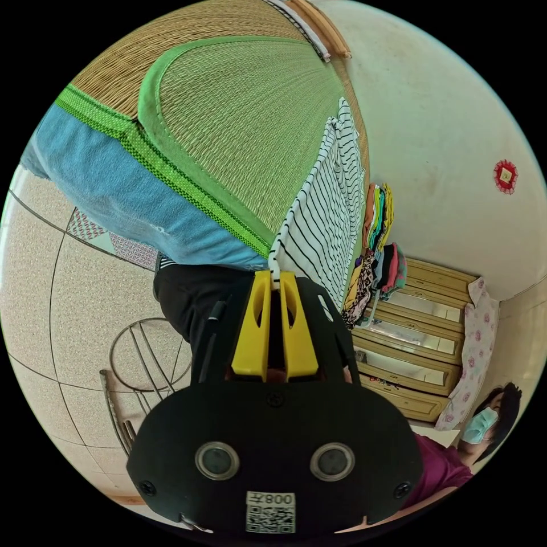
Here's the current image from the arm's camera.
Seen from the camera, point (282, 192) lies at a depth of 19.4 centimeters.
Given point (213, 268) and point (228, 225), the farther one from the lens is point (213, 268).
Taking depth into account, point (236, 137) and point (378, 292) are 195.3 centimeters apart.
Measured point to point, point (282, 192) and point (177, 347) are 88.8 centimeters apart.
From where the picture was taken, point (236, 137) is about 11.7 centimeters away.
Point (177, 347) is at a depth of 71.5 centimeters.
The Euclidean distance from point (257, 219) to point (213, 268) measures 13.0 centimeters.
